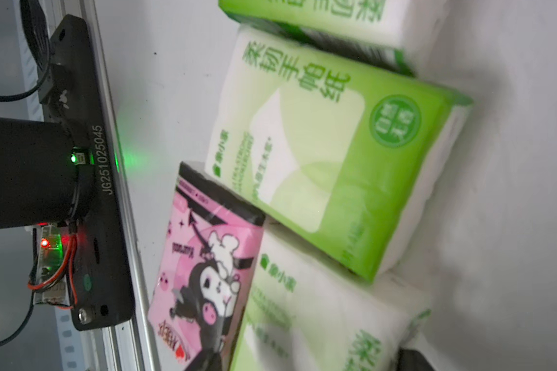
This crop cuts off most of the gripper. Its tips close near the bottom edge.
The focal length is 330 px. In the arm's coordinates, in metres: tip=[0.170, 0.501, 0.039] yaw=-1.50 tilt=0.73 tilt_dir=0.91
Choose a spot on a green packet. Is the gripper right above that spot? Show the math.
Green packet: at (303, 321)
Where the gripper would land: (306, 364)
Offset right in the image ≈ -0.001 m
Offset up in the image ≈ 0.012 m
Image right, in the arm's axes = (cos(yaw), sin(yaw)) = (cos(-1.50), sin(-1.50)) = (0.071, -0.997)
Image up, in the arm's axes = (-sin(yaw), cos(yaw)) = (0.997, 0.071)
Move = offset right × image right + offset up × image up = -0.001 × (0.071, -0.997) + 0.012 × (0.997, 0.071) = (0.012, 0.002) m
Goal = tip + move = (0.170, 0.501) + (0.012, 0.002) = (0.182, 0.503) m
Distance to move = √(0.012² + 0.002²) = 0.012 m
Lined up (within 0.02 m)? 0.012 < 0.02, so yes
